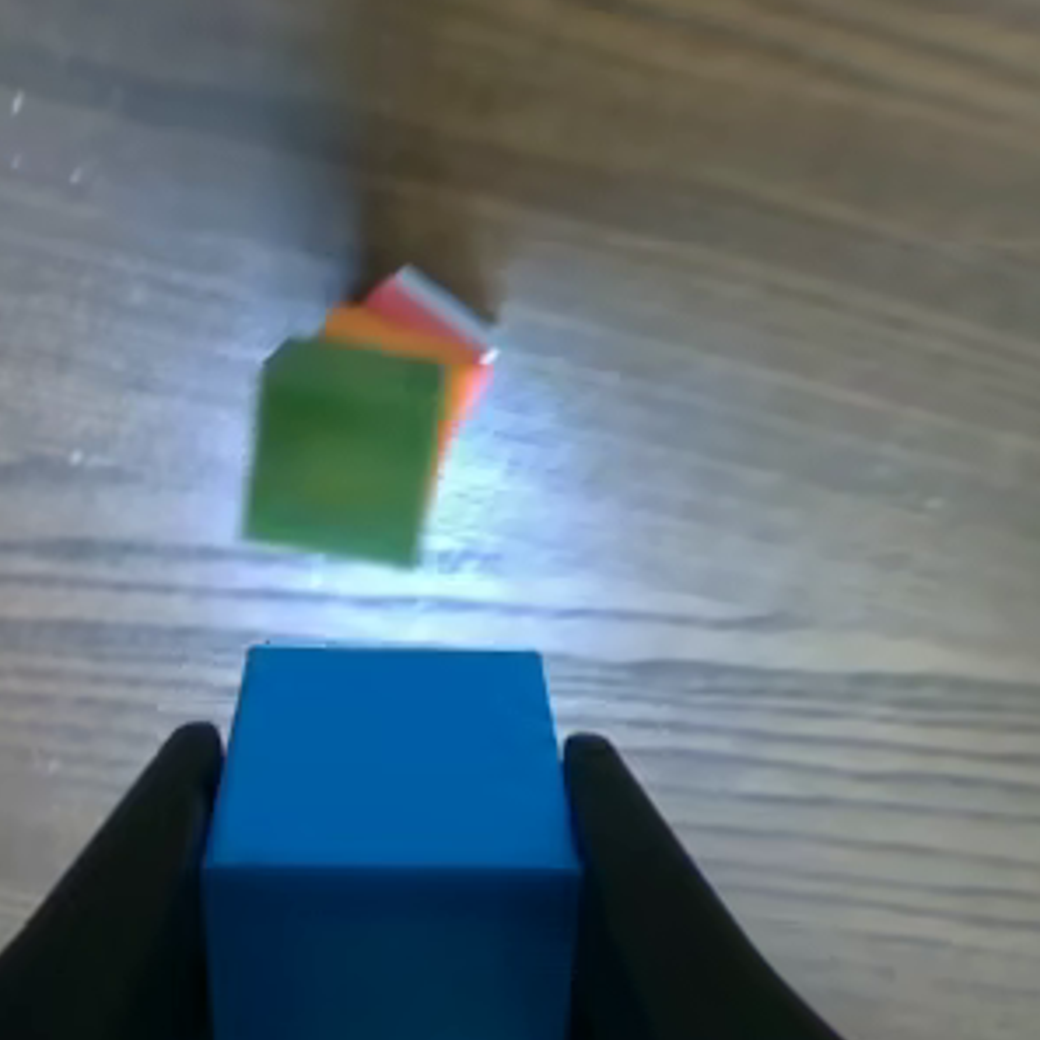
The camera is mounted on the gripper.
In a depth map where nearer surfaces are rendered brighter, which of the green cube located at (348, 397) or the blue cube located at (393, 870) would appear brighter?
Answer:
The blue cube.
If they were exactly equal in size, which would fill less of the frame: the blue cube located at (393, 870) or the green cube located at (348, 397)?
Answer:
The green cube.
